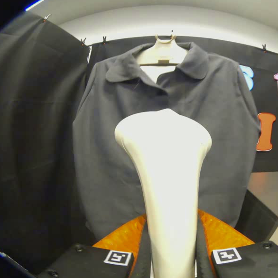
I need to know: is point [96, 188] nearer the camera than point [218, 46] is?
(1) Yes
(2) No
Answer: (1)
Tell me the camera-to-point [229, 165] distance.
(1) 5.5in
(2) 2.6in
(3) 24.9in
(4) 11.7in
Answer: (4)
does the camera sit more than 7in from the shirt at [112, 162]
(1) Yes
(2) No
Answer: (1)
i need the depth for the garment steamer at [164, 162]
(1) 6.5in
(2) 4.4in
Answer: (2)
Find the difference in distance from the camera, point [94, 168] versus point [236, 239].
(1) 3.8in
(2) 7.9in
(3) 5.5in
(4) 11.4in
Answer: (4)
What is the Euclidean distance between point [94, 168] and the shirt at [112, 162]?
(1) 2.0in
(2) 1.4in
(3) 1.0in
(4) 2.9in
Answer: (1)
